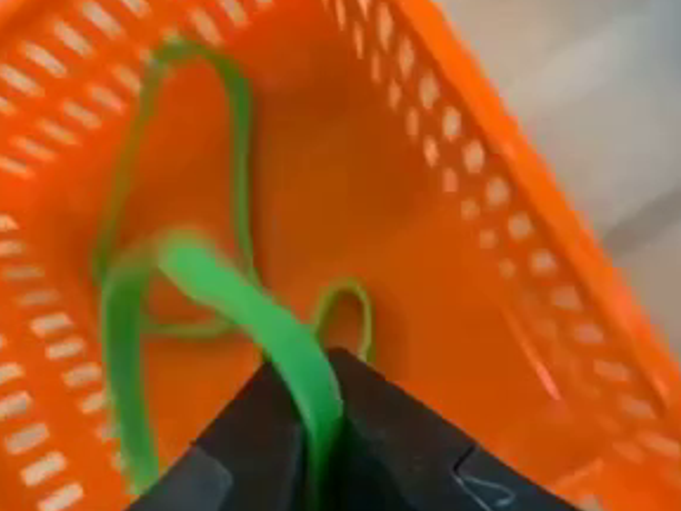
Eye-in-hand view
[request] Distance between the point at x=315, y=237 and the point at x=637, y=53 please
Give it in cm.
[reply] 7.9 cm
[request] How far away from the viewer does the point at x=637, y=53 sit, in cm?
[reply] 17.2 cm
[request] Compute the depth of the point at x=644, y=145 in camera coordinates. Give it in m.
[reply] 0.173 m
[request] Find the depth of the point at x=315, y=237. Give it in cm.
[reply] 17.8 cm
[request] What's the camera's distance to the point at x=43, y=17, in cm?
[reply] 13.4 cm
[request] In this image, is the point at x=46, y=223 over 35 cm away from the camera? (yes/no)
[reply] No
